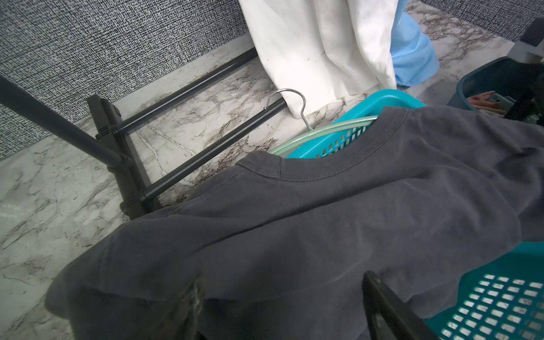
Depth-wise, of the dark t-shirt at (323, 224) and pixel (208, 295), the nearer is pixel (208, 295).
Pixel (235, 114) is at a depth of 0.377 meters.
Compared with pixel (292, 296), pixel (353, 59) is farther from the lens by 0.168 meters.
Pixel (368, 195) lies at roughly 0.172 meters from the camera.
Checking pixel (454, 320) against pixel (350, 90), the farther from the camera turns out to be pixel (350, 90).
